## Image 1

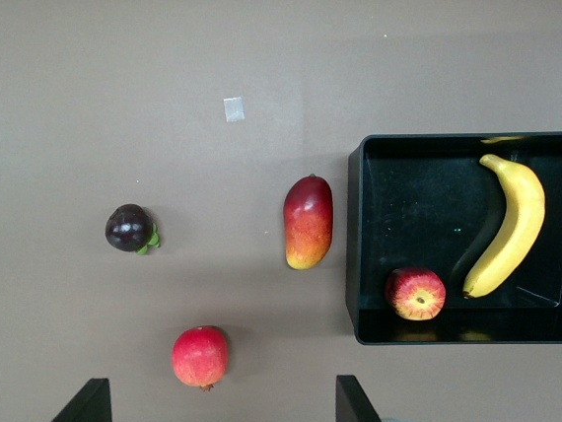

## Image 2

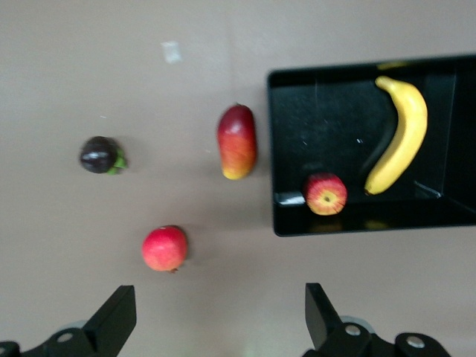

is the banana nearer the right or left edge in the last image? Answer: right
